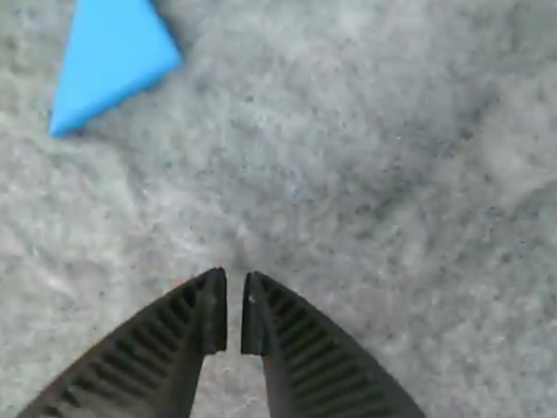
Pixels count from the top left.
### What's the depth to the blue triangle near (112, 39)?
From the lens, the blue triangle near (112, 39) is about 0.116 m away.

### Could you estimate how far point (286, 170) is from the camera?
Along the camera's viewing axis, point (286, 170) is 0.133 m out.

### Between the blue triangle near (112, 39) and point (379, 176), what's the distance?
distance from the blue triangle near (112, 39) to point (379, 176) is roughly 0.072 m

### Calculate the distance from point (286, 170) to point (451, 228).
The straight-line distance between point (286, 170) and point (451, 228) is 0.046 m.

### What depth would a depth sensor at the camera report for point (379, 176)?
As far as I can tell, point (379, 176) is 0.136 m from the camera.

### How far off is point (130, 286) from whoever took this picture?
Seen from the camera, point (130, 286) lies at a depth of 0.133 m.

